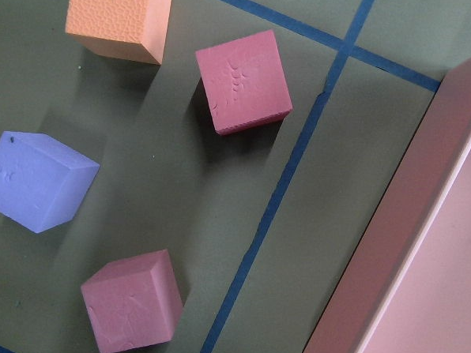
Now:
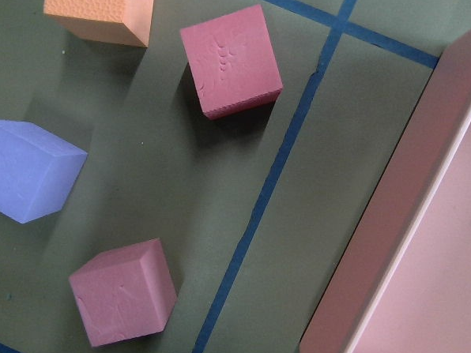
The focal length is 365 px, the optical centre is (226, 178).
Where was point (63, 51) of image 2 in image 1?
[79, 67]
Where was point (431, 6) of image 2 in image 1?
[433, 33]
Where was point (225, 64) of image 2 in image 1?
[238, 85]
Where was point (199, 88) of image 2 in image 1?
[212, 107]
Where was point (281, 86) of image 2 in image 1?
[291, 107]
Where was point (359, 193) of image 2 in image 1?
[362, 209]
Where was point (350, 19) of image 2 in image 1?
[356, 43]
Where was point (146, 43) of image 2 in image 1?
[160, 61]
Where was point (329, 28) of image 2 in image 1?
[335, 51]
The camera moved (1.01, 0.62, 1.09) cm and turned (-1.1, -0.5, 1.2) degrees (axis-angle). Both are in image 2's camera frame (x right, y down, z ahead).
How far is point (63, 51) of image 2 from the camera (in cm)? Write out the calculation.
In image 1: (79, 67)
Lens distortion: small
Without the rotation = (79, 67) rotated by (1.1, 0.5, -1.2) degrees = (79, 63)
Disparity in x = 79 - 63 = 16 px
Pixels from centre = 79 - 226 = -147 px
Depth = (focal length · move right - pixels from centre · move ahead) / disparity = (365 · 1.01 - (-147) · 1.09) / 16 = (368.65 - (-160.23)) / 16 = 528.88 / 16 = 33.1 cm
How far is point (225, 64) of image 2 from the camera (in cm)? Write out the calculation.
In image 1: (238, 85)
Lens distortion: small
Without the rotation = (238, 85) rotated by (1.1, 0.5, -1.2) degrees = (239, 77)
Disparity in x = 239 - 225 = 14 px
Pixels from centre = 239 - 226 = 13 px
Depth = (focal length · move right - pixels from centre · move ahead) / disparity = (365 · 1.01 - 13 · 1.09) / 14 = (368.65 - 14.17) / 14 = 354.48 / 14 = 25.3 cm
